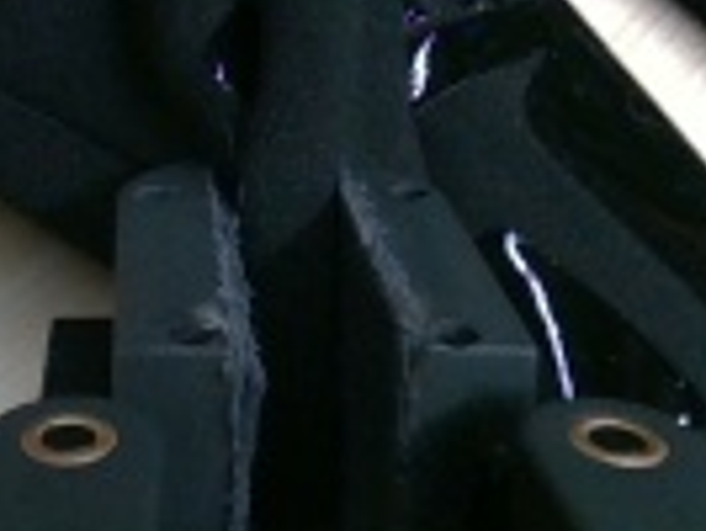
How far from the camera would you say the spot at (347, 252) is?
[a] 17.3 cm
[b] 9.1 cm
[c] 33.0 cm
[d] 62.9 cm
[b]
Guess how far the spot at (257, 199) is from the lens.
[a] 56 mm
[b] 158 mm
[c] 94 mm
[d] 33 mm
[c]
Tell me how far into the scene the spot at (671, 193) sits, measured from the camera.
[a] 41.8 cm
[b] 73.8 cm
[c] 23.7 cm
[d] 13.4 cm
[d]
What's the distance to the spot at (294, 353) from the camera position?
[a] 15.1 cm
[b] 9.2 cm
[b]
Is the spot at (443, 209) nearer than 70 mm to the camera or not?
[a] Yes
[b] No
[b]
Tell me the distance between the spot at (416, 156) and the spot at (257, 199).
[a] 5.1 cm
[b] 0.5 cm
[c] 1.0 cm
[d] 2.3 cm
[d]
